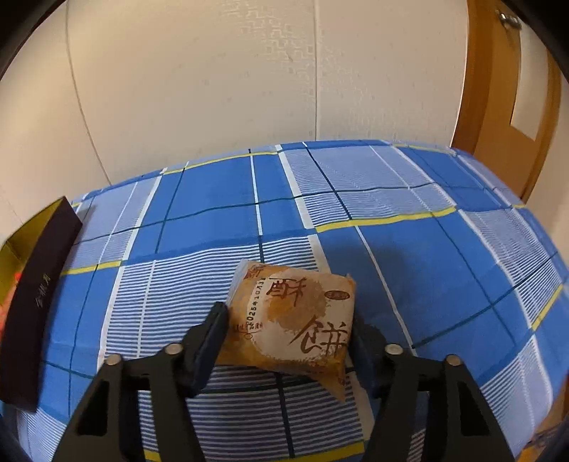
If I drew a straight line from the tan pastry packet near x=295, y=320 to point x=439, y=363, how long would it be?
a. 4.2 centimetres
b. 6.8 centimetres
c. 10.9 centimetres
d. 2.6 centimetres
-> b
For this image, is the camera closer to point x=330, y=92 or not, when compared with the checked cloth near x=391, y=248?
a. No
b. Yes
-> a
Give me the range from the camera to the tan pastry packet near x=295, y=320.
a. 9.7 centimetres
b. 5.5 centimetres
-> a
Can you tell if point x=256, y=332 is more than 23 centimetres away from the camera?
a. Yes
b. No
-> b
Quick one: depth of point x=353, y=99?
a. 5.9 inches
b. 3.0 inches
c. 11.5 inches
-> c
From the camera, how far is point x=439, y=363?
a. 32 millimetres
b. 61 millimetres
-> b
